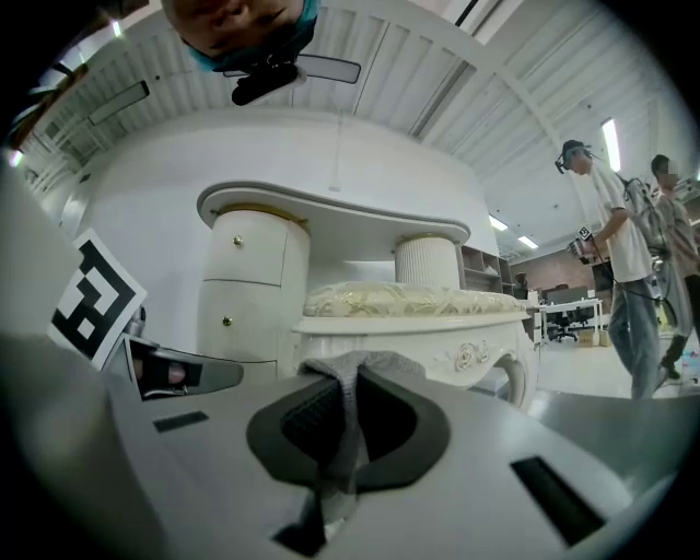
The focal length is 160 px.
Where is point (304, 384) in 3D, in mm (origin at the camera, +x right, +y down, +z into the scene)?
(-28, 58, 82)

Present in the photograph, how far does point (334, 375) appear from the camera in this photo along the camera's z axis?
0.302 ft

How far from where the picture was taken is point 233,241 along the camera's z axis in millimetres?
403

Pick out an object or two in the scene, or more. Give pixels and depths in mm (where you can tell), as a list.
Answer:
- white dresser (257,275): 424 mm
- grey cloth (345,428)
- seat (410,299)

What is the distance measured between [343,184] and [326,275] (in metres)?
0.734

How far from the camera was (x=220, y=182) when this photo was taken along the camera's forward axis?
0.356 metres

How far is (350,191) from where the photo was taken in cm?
115.4

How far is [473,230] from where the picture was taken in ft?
4.937

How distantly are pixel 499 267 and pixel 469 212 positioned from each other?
0.694m

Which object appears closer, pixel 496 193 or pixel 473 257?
pixel 473 257

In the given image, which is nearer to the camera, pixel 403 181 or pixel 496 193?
pixel 403 181

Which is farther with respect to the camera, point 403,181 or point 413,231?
point 403,181

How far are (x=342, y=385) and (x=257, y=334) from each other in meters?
0.415

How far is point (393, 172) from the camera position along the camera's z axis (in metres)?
1.335

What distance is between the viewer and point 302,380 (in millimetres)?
87

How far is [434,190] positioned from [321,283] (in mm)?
1461

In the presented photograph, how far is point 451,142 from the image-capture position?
5.438 ft

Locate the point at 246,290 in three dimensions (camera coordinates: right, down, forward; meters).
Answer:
(-0.294, 0.026, 0.404)
